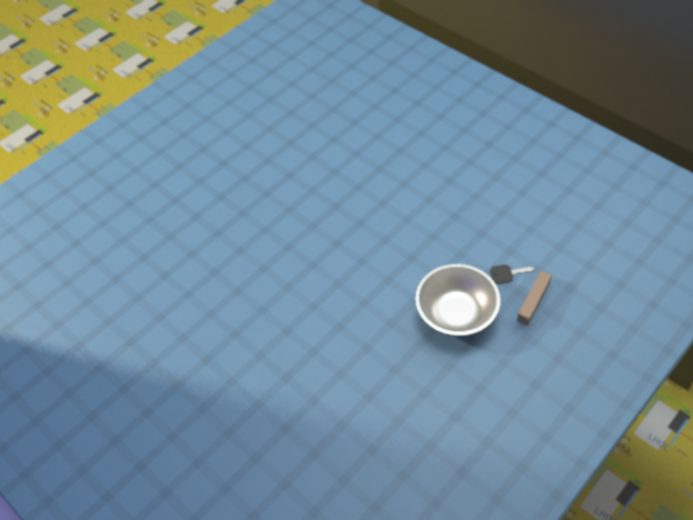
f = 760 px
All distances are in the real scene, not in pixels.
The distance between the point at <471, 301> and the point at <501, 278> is 2.1 inches.
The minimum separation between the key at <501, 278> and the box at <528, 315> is 0.5 inches.
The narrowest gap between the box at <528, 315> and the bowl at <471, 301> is 1.0 inches.
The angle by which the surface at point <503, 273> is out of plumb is 90 degrees.
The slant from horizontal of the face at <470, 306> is 1 degree.
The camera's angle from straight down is 36 degrees.
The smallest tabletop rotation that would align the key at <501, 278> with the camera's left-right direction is 8 degrees.
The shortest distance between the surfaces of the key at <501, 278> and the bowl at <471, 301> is 1.0 inches.
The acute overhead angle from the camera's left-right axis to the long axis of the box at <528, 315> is 59 degrees.
